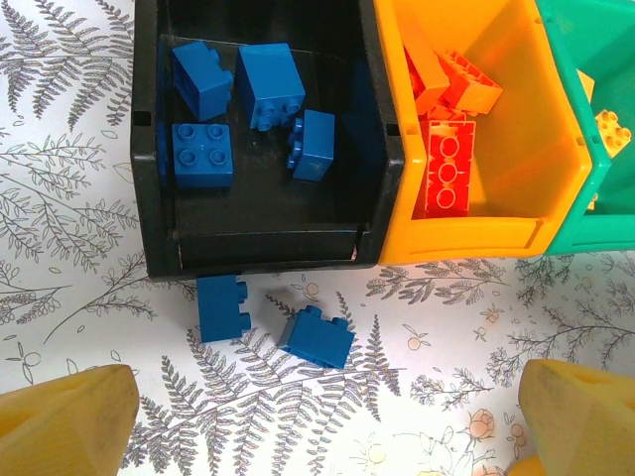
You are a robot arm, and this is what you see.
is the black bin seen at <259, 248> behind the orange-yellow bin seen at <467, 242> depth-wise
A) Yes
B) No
B
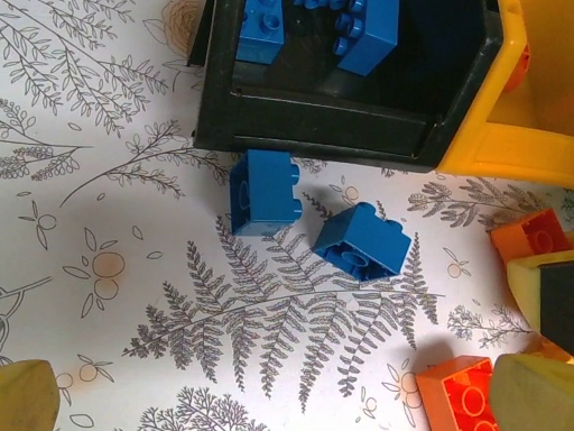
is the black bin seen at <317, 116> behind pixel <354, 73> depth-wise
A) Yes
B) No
B
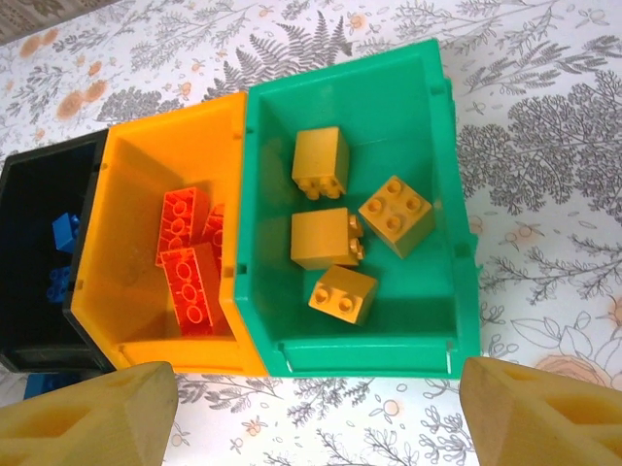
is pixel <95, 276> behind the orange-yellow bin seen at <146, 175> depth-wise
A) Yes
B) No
B
